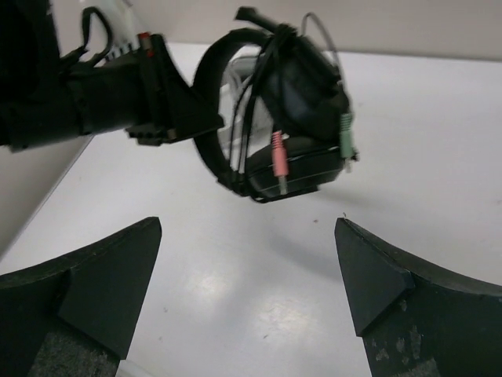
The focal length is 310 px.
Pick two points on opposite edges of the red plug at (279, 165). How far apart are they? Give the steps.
Physical size ≈ 5.2 cm
Endpoints: (276, 132), (283, 194)
Size in pixels = √((283 - 276)² + (194 - 132)²) = 62 px
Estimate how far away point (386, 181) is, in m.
0.497
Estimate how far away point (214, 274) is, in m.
0.487
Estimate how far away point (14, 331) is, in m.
0.062
